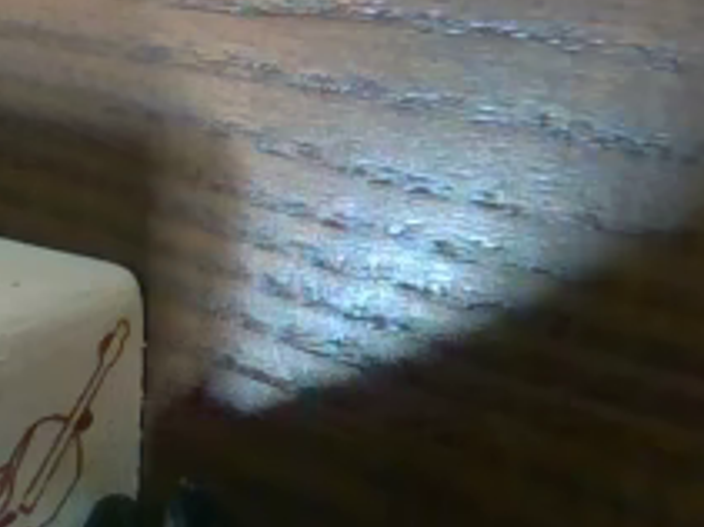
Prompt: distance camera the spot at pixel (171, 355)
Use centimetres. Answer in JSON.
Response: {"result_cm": 9.5}

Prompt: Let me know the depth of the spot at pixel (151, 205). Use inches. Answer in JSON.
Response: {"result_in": 3.6}

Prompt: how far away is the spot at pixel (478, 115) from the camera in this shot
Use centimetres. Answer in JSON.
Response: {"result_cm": 8.0}

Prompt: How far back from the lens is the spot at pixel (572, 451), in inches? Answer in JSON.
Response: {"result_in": 3.2}

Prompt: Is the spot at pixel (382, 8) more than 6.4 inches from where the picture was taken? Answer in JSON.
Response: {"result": false}

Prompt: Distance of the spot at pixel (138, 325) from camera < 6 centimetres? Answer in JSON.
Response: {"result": false}

